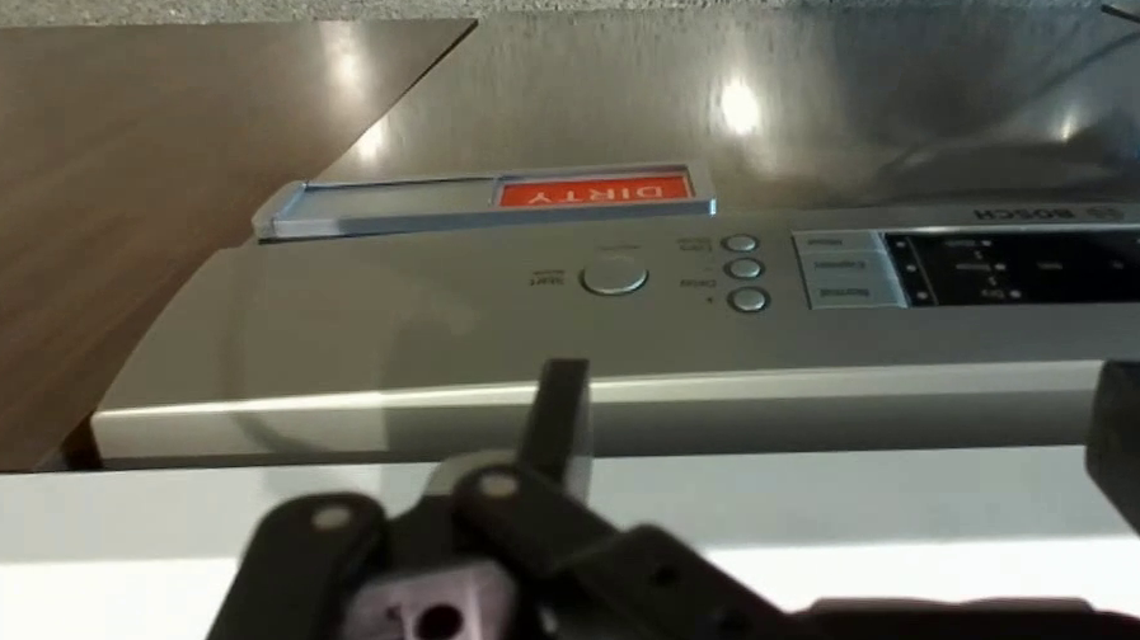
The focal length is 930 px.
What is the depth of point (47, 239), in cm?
39.3
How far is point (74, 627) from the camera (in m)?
0.218
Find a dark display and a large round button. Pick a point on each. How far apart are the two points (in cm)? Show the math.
Dark display: at (1074, 268), depth: about 29.5 cm
Large round button: at (614, 276), depth: about 29.4 cm
Difference across the image: about 14.5 cm
Depth difference = 29.5 - 29.4 = 0.1 cm
Total distance = sqrt(difference across the image^2 + depth difference^2) = sqrt(14.5^2 + 0.1^2) = 14.5 cm
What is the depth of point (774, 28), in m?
0.778
